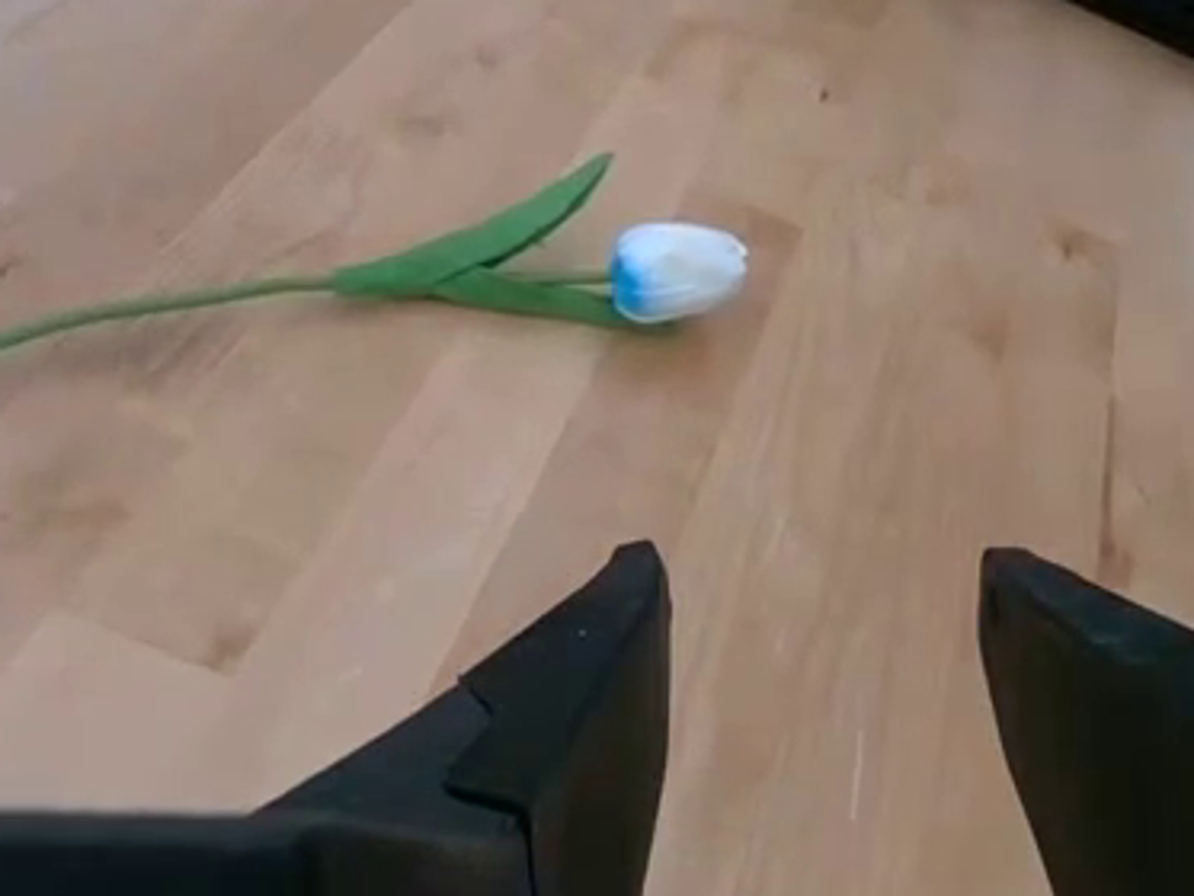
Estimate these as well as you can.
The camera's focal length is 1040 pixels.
(1) Give me the width of the white tulip, please. Use metres.
Solution: Looks like 0.032 metres.
(2) Okay, and how long is the white tulip, in metres?
Solution: Looks like 0.045 metres.
